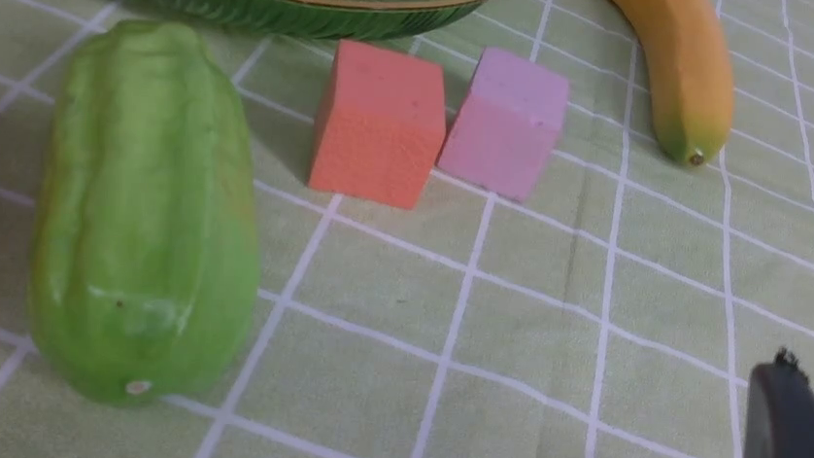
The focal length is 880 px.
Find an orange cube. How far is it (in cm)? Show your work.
Pixel: (382, 107)
Endpoints: (362, 197), (398, 53)
Size in the image = √((398 − 362)² + (197 − 53)²) = 148 px
Physical size ≈ 4.8 cm
Depth = focal length × physical size / size in the image = 880 × 4.8 / 148 = 28.5 cm
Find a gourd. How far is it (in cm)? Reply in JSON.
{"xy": [145, 263], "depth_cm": 18.9}
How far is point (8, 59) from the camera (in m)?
0.271
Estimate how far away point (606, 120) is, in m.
0.378
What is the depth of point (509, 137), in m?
0.299
